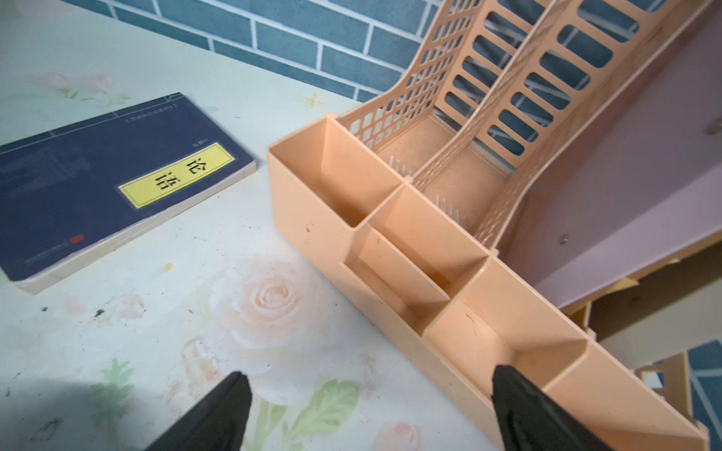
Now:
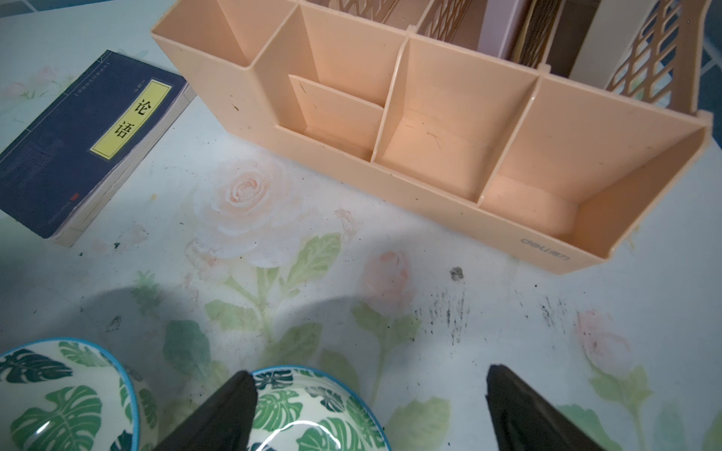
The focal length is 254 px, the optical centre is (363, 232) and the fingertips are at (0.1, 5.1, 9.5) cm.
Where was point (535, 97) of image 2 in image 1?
[585, 357]
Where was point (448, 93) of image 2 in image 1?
[502, 303]
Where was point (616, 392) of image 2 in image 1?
out of view
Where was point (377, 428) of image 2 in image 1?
out of view
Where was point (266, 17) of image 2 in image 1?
[365, 170]
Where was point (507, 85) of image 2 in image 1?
[557, 329]
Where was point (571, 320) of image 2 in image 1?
out of view
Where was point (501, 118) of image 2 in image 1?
[539, 342]
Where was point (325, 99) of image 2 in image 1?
[394, 258]
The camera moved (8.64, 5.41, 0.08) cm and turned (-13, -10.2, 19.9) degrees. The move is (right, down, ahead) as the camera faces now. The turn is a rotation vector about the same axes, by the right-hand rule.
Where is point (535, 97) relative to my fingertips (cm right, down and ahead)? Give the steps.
Same point in image 1: (585, 357)
Lens distortion: small
With the camera's turn undone = (585, 357) rotated by (13, 10.2, -19.9) degrees = (690, 210)
Shift in x = 690 - 535 = 155 px
Pixels from centre = 690 - 363 = 327 px
Depth = (focal length * move right - pixels from centre * move ahead) / shift = (254 * 8.64 - 327 * 0.08) / 155 = (2194.56 - 26.16) / 155 = 2168.4 / 155 = 14.0 cm
Right of the camera ~ 9.5 cm
Down from the camera ~ -6.9 cm
From the fingertips = (right, down, depth) - fingertips = (9.5, -6.9, 14.0) - (0.1, 5.1, 9.5) = (9.4, -12.0, 4.5) cm
If I closed now, would that point be between the fingertips? no
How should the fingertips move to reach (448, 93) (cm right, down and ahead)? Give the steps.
Same point in image 1: (502, 303)
Lens distortion: small
With the camera's turn undone = (502, 303) rotated by (13, 10.2, -19.9) degrees = (572, 185)
Shift in x = 572 - 448 = 124 px
Pixels from centre = 572 - 363 = 209 px
Depth = (focal length * move right - pixels from centre * move ahead) / shift = (254 * 8.64 - 209 * 0.08) / 124 = (2194.56 - 16.72) / 124 = 2177.84 / 124 = 17.6 cm
Right of the camera ~ 5.9 cm
Down from the camera ~ -9.1 cm
From the fingertips = (right, down, depth) - fingertips = (5.9, -9.1, 17.6) - (0.1, 5.1, 9.5) = (5.8, -14.2, 8.1) cm
If I closed now, would that point be between the fingertips? no
